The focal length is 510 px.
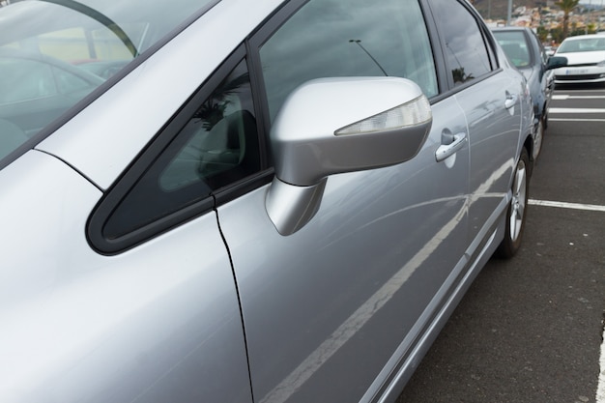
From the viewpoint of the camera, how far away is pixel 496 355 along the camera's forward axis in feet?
7.81

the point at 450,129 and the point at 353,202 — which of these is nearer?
the point at 353,202

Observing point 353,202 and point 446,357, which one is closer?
point 353,202

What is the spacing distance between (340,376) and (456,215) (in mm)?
925

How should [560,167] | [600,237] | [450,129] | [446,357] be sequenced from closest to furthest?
[450,129], [446,357], [600,237], [560,167]

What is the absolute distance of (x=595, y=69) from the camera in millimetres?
12523

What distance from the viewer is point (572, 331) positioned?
2.52 m

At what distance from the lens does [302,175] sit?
100cm

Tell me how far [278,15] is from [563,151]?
245 inches

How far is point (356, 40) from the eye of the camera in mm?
1620

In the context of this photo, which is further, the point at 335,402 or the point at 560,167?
the point at 560,167

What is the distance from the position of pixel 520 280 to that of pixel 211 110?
263cm

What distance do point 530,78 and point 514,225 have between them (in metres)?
2.90

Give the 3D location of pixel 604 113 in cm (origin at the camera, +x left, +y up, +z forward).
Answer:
(-538, 157, 908)

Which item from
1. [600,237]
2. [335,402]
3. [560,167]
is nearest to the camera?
[335,402]

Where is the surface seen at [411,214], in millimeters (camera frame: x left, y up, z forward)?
(-330, -38, 1544)

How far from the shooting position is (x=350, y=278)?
125cm

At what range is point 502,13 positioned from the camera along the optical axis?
73938 mm

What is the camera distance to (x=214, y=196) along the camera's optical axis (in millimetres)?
996

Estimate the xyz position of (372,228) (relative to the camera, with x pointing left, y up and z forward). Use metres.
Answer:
(-0.18, -0.07, 1.33)

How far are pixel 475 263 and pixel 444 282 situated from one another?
0.52 m

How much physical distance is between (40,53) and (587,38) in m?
15.5

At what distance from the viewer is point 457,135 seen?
1924 millimetres
